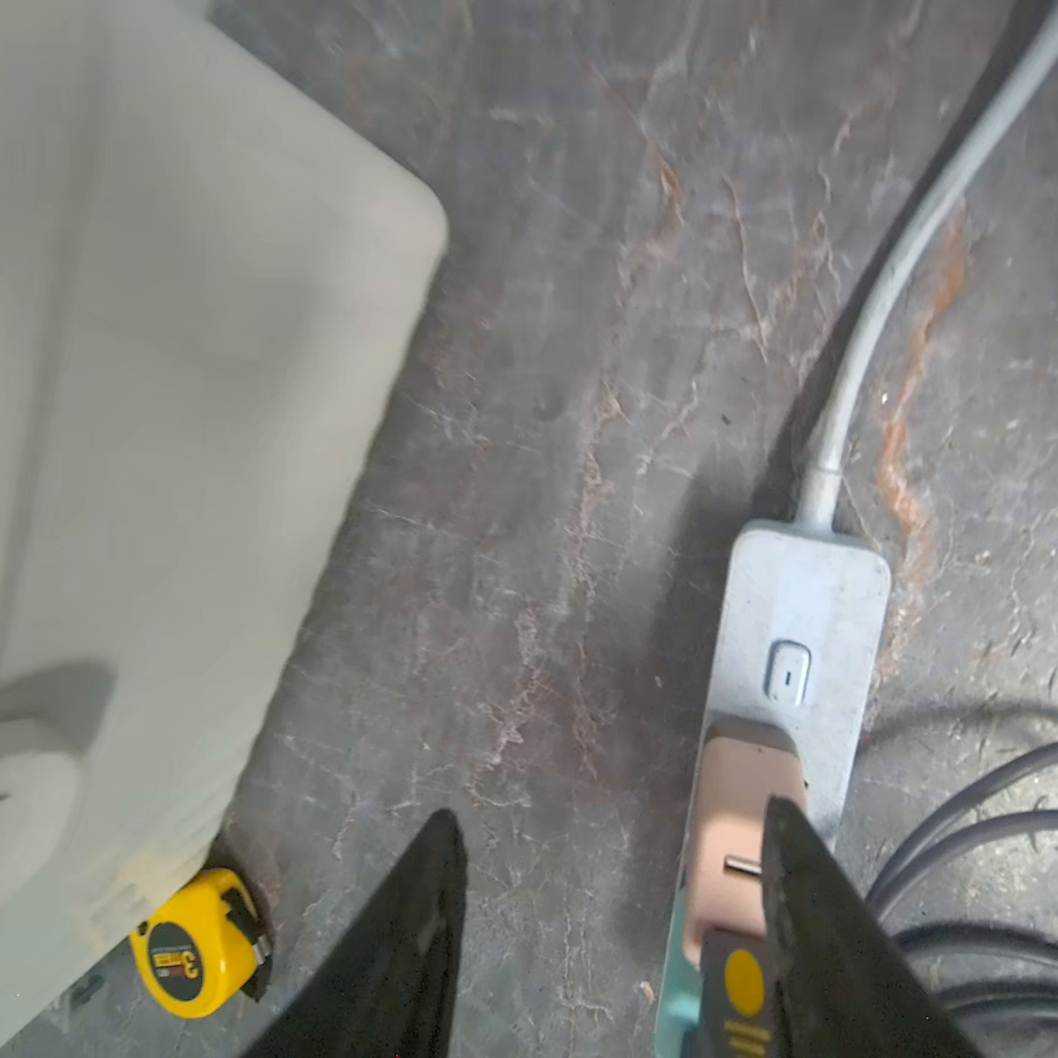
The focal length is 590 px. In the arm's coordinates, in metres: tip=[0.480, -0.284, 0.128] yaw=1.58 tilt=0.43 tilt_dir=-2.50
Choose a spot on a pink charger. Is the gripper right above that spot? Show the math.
Pink charger: at (735, 826)
Spot straight below the gripper: (694, 622)
Offset right in the image ≈ 0.018 m
Offset up in the image ≈ -0.023 m
Image right, in the arm's axes = (cos(yaw), sin(yaw)) = (cos(1.58), sin(1.58)) = (-0.009, 1.000)
Image up, in the arm's axes = (-sin(yaw), cos(yaw)) = (-1.000, -0.009)
Move = offset right · image right + offset up · image up = 0.018 · (-0.009, 1.000) + (-0.023) · (-1.000, -0.009) = (0.023, 0.018) m
Target = tip + move = (0.480, -0.284) + (0.023, 0.018) = (0.503, -0.266) m
Length of the move = √(0.023² + 0.018²) = 0.029 m
Lined up (within 0.02 m)? 0.029 ≥ 0.02, so no
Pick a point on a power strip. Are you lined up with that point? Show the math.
Power strip: at (806, 606)
Spot straight below the gripper: (694, 622)
Offset right in the image ≈ 0.035 m
Offset up in the image ≈ 0.016 m
Image right, in the arm's axes = (cos(yaw), sin(yaw)) = (cos(1.58), sin(1.58)) = (-0.009, 1.000)
Image up, in the arm's axes = (-sin(yaw), cos(yaw)) = (-1.000, -0.009)
Move = offset right · image right + offset up · image up = 0.035 · (-0.009, 1.000) + 0.016 · (-1.000, -0.009) = (-0.016, 0.035) m
Target = tip + move = (0.480, -0.284) + (-0.016, 0.035) = (0.464, -0.249) m
Length of the move = √((-0.016)² + 0.035²) = 0.038 m
Lined up (within 0.02 m)? 0.038 ≥ 0.02, so no
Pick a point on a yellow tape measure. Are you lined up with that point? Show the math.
Yellow tape measure: at (197, 954)
Spot straight below the gripper: (694, 622)
Offset right in the image ≈ -0.216 m
Offset up in the image ≈ -0.152 m
Image right, in the arm's axes = (cos(yaw), sin(yaw)) = (cos(1.58), sin(1.58)) = (-0.009, 1.000)
Image up, in the arm's axes = (-sin(yaw), cos(yaw)) = (-1.000, -0.009)
Move = offset right · image right + offset up · image up = -0.216 · (-0.009, 1.000) + (-0.152) · (-1.000, -0.009) = (0.154, -0.215) m
Target = tip + move = (0.480, -0.284) + (0.154, -0.215) = (0.634, -0.499) m
Length of the move = √(0.154² + (-0.215)²) = 0.264 m
Lined up (within 0.02 m)? 0.264 ≥ 0.02, so no
